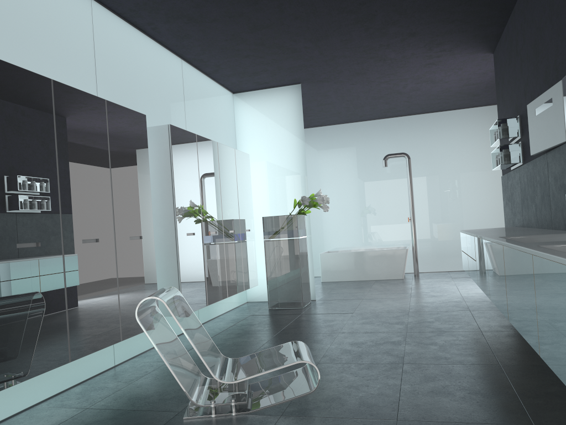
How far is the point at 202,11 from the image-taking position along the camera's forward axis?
553 cm

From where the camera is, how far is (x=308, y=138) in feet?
40.8

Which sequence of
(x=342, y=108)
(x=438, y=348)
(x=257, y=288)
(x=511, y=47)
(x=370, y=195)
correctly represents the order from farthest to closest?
(x=370, y=195) > (x=342, y=108) > (x=257, y=288) > (x=511, y=47) > (x=438, y=348)

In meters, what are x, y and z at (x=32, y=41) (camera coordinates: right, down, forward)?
(-2.15, -1.56, 4.21)

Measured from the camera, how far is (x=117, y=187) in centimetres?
457

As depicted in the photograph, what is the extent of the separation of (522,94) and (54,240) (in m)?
5.37

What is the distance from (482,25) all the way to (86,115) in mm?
5196

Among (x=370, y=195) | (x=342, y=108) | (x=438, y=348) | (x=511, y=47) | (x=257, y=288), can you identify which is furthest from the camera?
(x=370, y=195)

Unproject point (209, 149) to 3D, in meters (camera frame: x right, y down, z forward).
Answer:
(-1.01, -1.01, 6.68)

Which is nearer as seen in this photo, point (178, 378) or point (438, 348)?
point (178, 378)

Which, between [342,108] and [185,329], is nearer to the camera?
[185,329]

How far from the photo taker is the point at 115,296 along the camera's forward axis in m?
4.42

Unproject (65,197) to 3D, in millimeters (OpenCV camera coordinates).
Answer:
(-1724, -201, 3884)

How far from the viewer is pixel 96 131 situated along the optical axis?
4.32 metres

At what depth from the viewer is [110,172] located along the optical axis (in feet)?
14.7

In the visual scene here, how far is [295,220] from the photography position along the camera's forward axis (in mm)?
7759

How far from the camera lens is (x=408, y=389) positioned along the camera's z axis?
3710mm

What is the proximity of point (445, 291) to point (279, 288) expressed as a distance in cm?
295

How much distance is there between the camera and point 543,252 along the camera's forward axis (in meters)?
2.33

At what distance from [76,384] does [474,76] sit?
26.5ft

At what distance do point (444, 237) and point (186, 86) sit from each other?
7.27 meters

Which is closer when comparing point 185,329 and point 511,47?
point 185,329

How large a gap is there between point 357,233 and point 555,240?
807 centimetres
